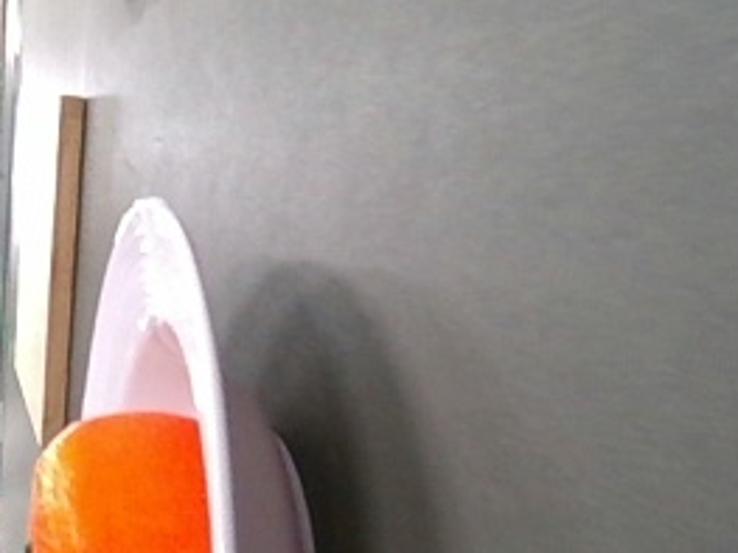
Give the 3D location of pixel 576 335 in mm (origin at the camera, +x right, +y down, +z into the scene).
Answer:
(28, 8, 153)

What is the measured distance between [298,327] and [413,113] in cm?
7.4

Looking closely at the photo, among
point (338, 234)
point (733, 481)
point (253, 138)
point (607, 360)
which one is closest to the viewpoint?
point (733, 481)

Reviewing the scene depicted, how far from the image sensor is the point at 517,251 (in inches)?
6.72

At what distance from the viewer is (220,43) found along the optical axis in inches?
14.31

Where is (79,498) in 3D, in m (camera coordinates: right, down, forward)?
(-0.067, 0.052, 0.245)

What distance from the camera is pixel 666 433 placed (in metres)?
0.13

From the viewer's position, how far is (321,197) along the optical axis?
0.843 feet

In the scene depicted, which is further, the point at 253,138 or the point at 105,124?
the point at 105,124

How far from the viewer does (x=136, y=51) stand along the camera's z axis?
523mm

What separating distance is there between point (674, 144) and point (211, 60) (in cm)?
25.6

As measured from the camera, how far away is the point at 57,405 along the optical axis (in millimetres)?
716

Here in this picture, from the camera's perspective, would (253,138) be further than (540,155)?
Yes

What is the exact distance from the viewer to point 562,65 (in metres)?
0.16

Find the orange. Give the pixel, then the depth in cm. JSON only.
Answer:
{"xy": [124, 543], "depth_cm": 23.7}

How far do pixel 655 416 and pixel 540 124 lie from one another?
52 millimetres

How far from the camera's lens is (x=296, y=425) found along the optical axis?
261 millimetres

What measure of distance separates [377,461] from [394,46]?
0.08 metres
